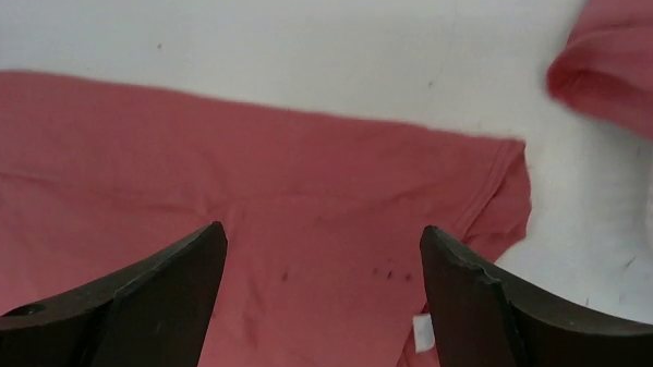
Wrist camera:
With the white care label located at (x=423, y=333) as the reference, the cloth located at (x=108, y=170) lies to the left in the picture.
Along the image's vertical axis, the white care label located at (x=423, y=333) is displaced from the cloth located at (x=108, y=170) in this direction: down.
